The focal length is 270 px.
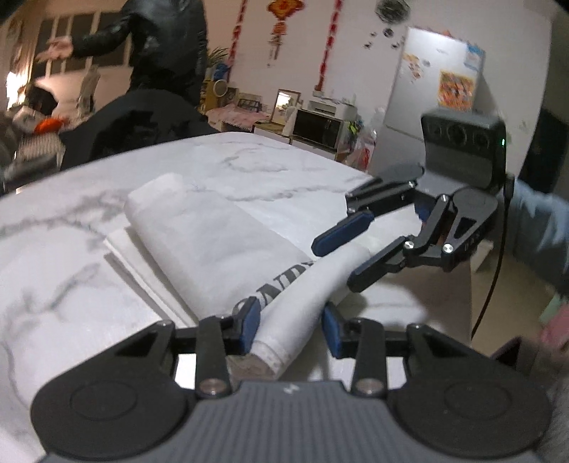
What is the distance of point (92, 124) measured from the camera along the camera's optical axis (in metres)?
0.537

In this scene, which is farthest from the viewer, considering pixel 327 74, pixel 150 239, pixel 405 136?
pixel 327 74

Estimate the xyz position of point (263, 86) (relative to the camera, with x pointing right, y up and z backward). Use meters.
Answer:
(-0.337, 1.795, -2.590)

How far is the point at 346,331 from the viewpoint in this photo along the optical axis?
10.9 centimetres

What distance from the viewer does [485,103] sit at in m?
1.486

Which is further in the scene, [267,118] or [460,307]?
[267,118]

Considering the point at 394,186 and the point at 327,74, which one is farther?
the point at 327,74

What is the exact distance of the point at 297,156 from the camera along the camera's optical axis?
0.553 m

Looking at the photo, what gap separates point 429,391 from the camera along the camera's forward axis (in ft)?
0.166

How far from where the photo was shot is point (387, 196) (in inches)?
8.64

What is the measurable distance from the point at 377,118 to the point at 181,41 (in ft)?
5.708

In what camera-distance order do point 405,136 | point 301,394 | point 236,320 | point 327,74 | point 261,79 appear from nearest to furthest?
point 301,394 < point 236,320 < point 405,136 < point 327,74 < point 261,79

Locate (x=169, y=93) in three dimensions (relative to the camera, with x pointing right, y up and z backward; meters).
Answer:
(-0.474, 0.579, -0.809)

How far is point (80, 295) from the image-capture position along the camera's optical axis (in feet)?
0.503

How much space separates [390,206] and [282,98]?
108.78 inches

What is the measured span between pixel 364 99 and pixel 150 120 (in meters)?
2.038

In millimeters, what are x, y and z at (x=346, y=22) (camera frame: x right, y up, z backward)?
(514, 2169, -1851)

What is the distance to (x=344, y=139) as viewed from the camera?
2127 millimetres

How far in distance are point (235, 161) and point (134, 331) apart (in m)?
0.364

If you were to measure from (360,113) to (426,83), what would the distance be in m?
0.866

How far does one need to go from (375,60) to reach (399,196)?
245.7 centimetres

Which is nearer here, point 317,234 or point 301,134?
point 317,234

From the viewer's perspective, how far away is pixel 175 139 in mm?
826
